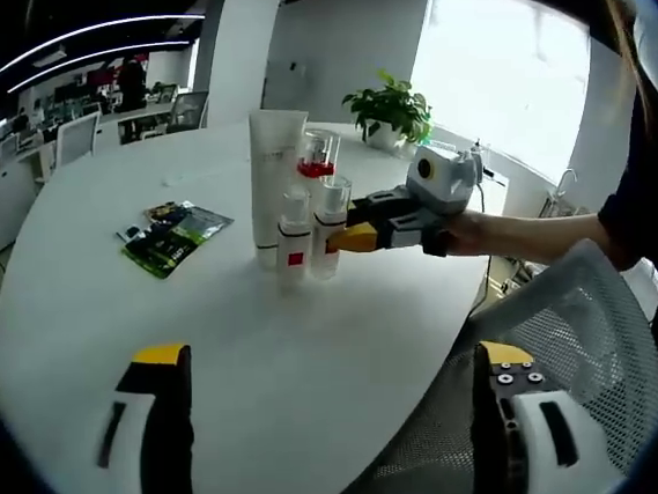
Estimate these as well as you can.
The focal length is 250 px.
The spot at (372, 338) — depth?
24.3 centimeters.
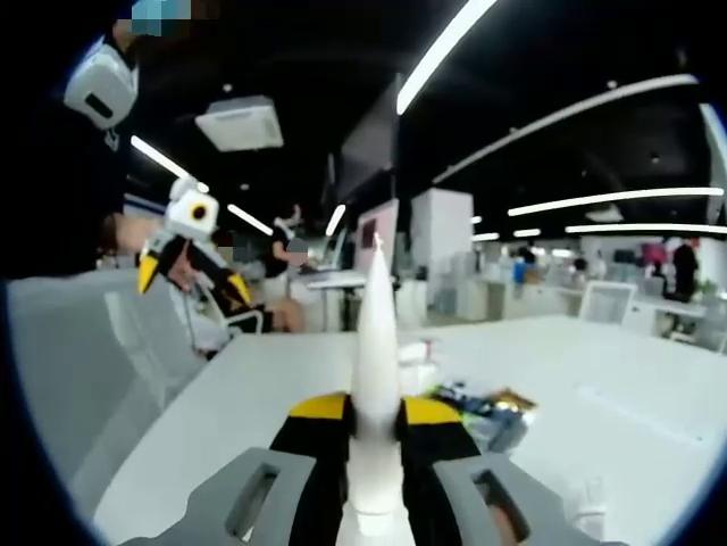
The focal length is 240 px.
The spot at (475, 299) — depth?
346.3 centimeters.
